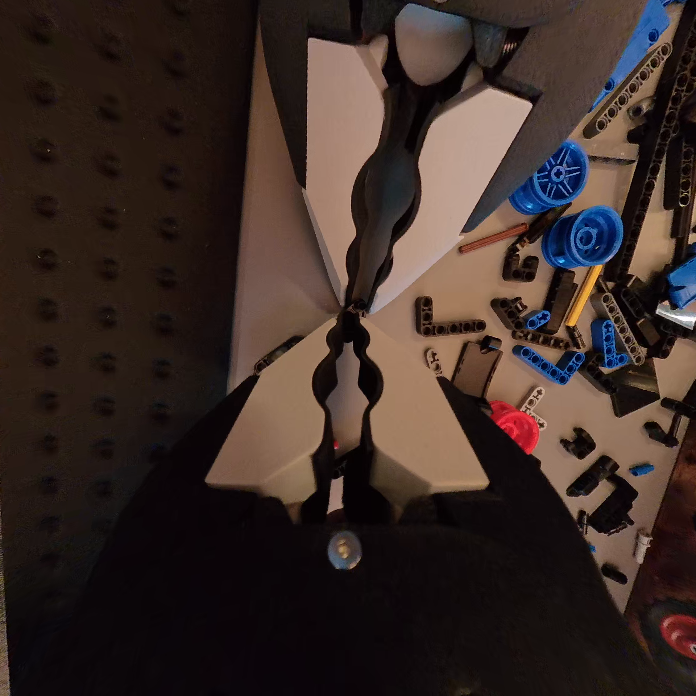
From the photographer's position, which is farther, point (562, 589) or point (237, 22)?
point (237, 22)

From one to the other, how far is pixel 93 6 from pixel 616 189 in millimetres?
266

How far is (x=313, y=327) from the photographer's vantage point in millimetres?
165

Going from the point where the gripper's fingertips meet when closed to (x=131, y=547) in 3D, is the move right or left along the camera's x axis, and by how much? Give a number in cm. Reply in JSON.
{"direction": "left", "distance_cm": 4.0}

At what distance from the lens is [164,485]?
2.47 inches

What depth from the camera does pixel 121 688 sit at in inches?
1.43

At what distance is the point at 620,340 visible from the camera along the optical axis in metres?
0.18

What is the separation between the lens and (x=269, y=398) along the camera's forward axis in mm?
86

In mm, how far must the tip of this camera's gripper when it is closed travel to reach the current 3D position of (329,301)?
19

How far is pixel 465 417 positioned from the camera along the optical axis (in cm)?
8.0

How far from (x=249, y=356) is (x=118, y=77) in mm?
128

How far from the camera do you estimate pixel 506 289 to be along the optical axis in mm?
175

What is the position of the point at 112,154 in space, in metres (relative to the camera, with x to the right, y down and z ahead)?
(-0.099, -0.081, 0.122)

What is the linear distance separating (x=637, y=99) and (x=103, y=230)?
28.6 cm

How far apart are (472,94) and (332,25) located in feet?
0.14

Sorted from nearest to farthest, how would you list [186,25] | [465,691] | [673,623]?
[465,691] → [186,25] → [673,623]

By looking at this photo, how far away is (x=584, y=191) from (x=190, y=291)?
0.733 feet

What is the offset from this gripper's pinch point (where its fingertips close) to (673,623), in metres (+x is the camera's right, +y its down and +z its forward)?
(0.224, 0.205, 0.049)

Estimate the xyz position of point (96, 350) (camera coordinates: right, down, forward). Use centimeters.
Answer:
(-11.6, 0.1, 13.5)

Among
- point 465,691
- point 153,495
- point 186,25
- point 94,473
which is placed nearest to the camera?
point 465,691

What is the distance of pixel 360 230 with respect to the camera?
4.70 inches

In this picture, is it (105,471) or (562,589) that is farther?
(105,471)

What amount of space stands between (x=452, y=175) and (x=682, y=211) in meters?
0.19

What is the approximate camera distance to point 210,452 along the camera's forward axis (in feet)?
0.23

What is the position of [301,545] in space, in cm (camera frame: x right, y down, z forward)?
(-0.8, 3.4, 5.0)

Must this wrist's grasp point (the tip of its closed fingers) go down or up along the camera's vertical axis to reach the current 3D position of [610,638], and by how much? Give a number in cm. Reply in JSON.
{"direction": "down", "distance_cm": 5.8}

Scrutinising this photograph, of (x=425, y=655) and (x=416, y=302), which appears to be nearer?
(x=425, y=655)
